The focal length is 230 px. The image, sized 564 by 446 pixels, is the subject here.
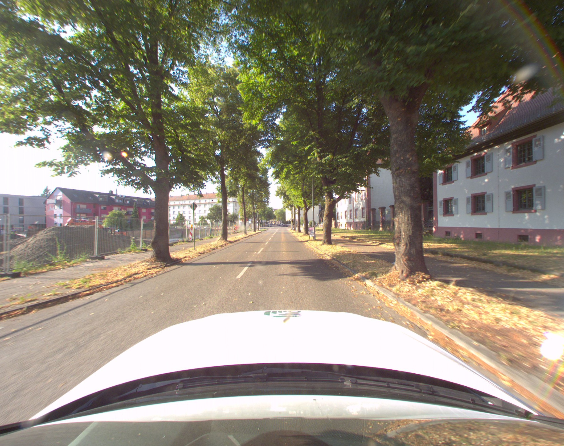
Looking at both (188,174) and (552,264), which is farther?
(188,174)

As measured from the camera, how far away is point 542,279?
5.39 meters

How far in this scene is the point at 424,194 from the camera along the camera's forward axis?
25074 millimetres

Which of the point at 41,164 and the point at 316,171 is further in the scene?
the point at 316,171

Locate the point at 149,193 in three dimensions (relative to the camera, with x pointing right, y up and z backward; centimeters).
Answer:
(-556, 121, -948)

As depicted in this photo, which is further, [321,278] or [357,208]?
[357,208]

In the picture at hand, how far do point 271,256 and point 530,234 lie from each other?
1600 centimetres

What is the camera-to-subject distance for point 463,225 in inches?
768

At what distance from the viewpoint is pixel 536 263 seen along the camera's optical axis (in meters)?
6.21

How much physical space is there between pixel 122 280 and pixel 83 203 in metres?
83.8

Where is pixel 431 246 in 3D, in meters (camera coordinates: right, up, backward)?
(8.01, -1.23, -12.34)

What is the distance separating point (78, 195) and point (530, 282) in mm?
96496

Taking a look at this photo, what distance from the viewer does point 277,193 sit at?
168 feet

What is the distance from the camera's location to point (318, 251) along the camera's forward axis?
1347cm

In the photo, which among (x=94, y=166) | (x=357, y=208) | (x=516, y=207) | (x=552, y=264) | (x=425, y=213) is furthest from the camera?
(x=357, y=208)

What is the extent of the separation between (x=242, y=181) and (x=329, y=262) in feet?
61.8

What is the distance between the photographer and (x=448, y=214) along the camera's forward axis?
2132 cm

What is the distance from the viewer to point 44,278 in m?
7.13

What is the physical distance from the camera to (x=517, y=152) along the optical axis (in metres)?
15.1

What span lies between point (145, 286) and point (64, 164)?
351 inches

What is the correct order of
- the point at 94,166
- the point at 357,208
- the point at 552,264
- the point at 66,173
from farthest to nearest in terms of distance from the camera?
the point at 357,208
the point at 66,173
the point at 94,166
the point at 552,264

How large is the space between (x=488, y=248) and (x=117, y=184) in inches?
666

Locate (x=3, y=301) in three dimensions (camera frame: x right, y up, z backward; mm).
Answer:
(-6002, -1667, -4838)
